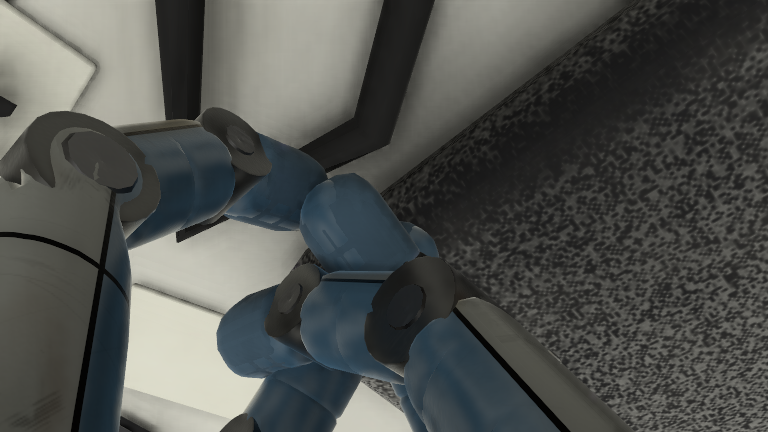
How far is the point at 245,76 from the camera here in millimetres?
198

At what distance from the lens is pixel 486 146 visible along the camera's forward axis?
0.177m

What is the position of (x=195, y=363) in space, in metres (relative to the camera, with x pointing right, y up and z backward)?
(-0.095, -0.074, -0.276)

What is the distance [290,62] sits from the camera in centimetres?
19.5

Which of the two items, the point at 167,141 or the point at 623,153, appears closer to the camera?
the point at 167,141

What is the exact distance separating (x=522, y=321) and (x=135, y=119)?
163 millimetres

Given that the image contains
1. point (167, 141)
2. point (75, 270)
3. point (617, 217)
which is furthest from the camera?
point (617, 217)

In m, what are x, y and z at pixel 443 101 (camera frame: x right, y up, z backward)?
(0.022, 0.042, -0.203)

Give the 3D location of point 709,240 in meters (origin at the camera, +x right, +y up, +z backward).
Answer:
(0.108, -0.008, -0.183)

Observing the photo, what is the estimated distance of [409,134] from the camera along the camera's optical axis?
0.211 meters

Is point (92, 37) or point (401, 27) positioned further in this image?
point (92, 37)

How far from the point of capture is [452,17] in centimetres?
18.7

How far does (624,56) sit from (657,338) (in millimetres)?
110

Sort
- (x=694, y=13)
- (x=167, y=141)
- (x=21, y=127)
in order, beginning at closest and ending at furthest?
(x=167, y=141)
(x=694, y=13)
(x=21, y=127)

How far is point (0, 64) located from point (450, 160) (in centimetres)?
16.0

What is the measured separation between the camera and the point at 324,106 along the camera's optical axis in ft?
0.670

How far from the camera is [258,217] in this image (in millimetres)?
111

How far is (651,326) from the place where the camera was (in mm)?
205

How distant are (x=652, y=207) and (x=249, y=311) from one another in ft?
0.430

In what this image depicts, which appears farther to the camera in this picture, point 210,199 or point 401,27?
point 401,27

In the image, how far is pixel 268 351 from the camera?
0.110m

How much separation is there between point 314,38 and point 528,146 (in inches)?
3.23

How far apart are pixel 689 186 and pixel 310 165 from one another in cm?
12.3
